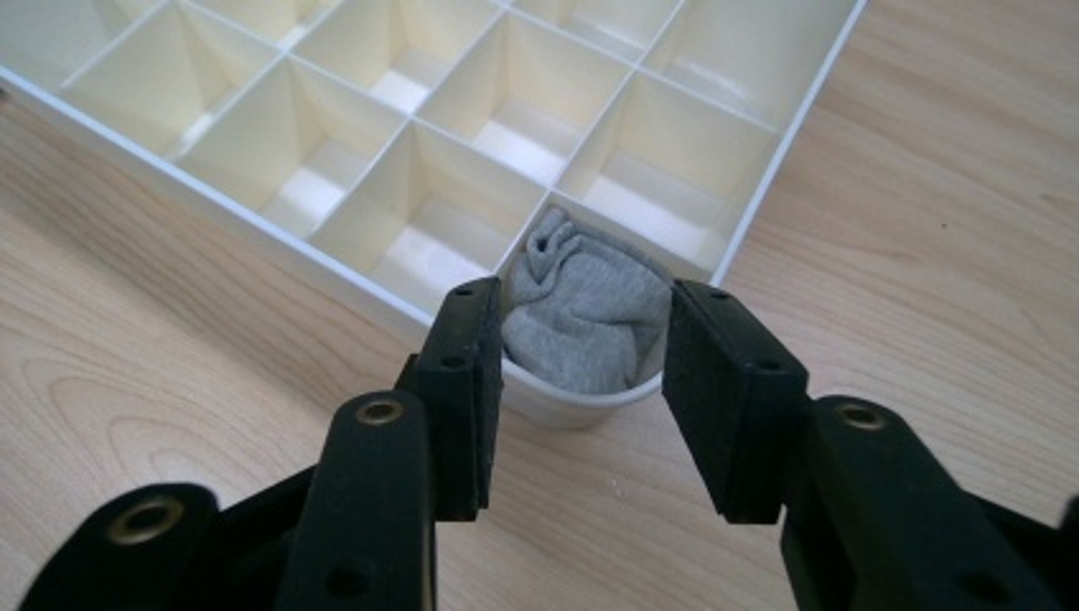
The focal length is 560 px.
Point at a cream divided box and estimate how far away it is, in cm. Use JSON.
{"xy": [372, 131], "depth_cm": 22.0}
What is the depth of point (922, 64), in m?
0.27
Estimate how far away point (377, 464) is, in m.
0.06
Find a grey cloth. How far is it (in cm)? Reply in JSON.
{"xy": [586, 286], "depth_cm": 18.1}
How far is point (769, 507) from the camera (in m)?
0.08
